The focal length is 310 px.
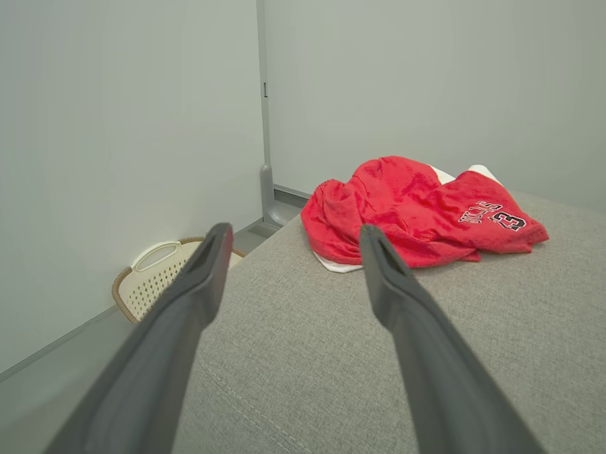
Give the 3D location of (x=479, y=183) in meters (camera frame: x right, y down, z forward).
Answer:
(0.222, -0.055, 0.394)

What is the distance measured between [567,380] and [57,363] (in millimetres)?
779

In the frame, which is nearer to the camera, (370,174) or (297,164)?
(370,174)

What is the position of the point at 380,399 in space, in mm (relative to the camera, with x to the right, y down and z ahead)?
(56, 124, 225)

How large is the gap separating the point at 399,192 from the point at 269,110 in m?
0.722

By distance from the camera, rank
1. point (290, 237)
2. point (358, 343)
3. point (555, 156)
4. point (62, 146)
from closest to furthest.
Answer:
1. point (358, 343)
2. point (290, 237)
3. point (62, 146)
4. point (555, 156)

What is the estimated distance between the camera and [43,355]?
0.537 m

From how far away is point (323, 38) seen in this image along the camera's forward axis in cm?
83.3

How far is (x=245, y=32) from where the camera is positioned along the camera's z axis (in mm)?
654

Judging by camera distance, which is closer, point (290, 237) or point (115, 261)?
point (290, 237)

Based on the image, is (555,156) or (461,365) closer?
(461,365)

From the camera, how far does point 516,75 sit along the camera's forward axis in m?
0.660

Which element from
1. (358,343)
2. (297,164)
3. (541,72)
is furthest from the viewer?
(297,164)

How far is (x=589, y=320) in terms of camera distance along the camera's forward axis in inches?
10.44

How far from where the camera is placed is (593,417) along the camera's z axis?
0.206 m

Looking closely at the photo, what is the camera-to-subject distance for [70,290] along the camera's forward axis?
53.4 cm

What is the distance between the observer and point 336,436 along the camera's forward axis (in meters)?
0.211

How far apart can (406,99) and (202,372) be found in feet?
2.593

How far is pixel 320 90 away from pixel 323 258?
2.371 feet

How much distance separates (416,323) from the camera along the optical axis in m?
0.073

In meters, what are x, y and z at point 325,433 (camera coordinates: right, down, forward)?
(0.015, 0.141, 0.212)

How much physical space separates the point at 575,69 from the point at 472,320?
0.654 m

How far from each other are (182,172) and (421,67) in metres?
0.620
